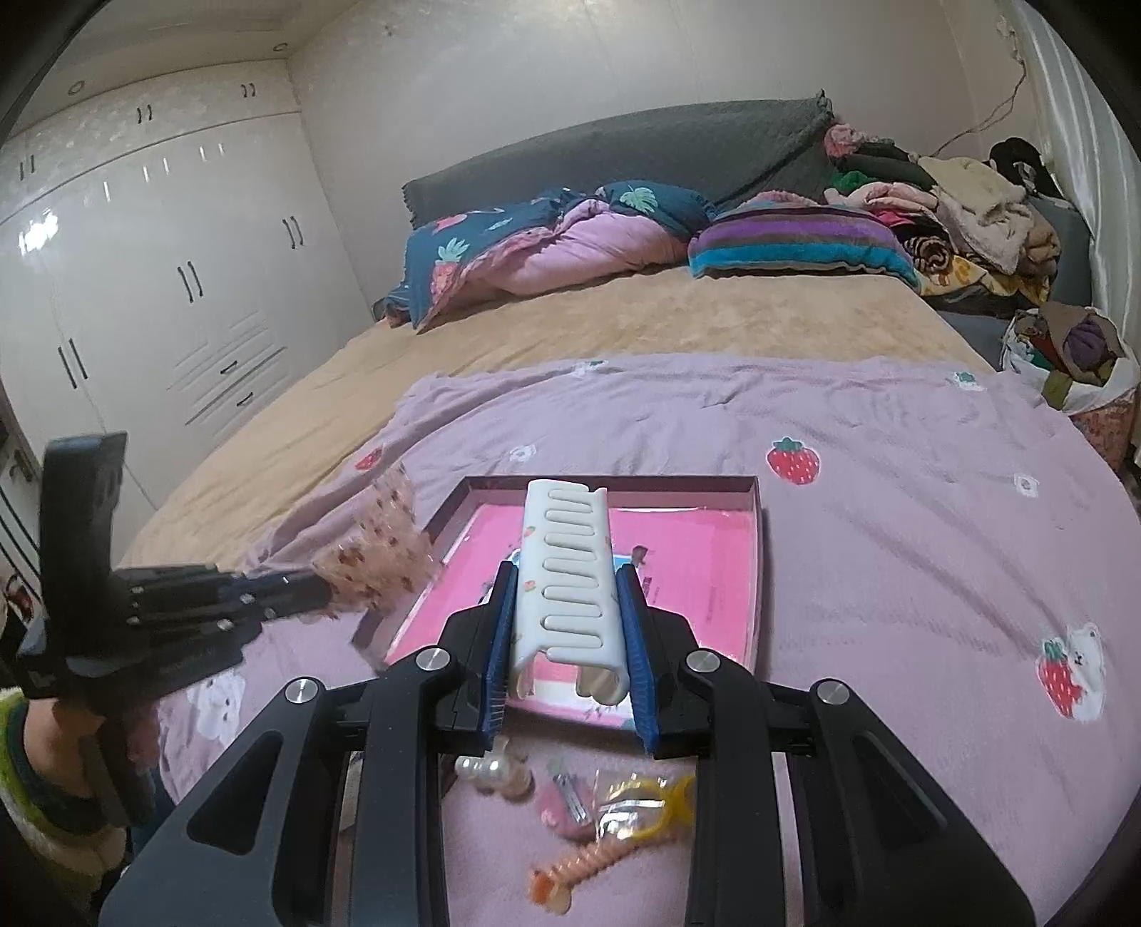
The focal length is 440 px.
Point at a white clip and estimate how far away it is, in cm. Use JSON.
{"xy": [568, 619], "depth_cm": 10.0}
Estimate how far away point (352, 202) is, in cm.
220.8
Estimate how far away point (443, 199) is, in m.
1.919
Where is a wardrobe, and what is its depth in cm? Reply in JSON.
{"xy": [219, 297], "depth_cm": 166.8}
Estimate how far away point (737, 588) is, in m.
0.313
